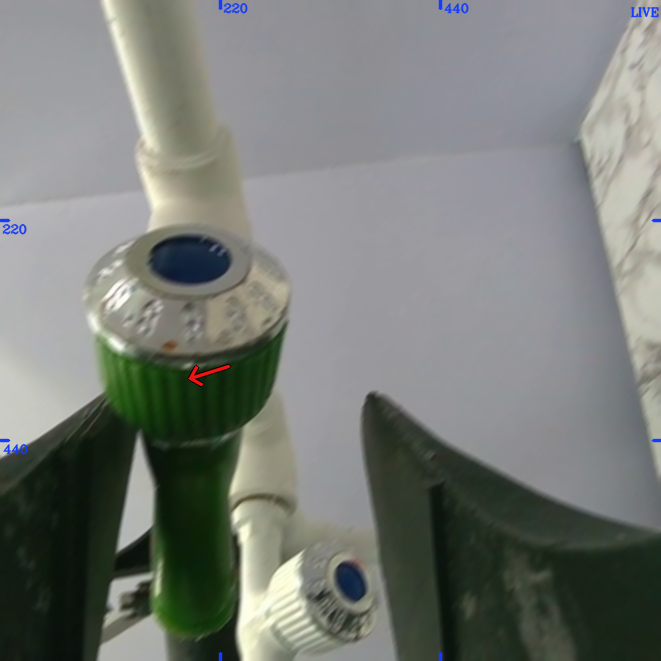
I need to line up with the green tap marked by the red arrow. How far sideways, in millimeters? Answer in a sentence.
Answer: For the fingers to line up with the green tap marked by the red arrow, the hand should shift 8 mm left.
